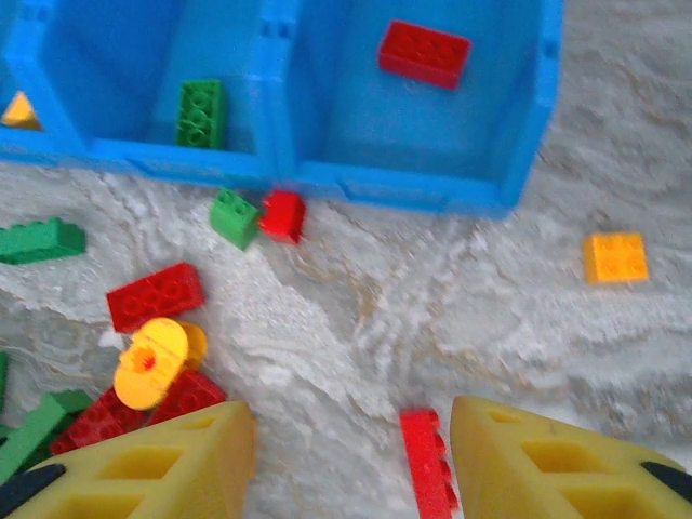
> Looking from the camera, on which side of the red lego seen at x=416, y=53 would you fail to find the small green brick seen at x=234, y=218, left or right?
right
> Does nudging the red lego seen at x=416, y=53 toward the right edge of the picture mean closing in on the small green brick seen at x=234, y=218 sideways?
no
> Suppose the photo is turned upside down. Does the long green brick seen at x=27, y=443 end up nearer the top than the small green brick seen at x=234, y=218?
yes
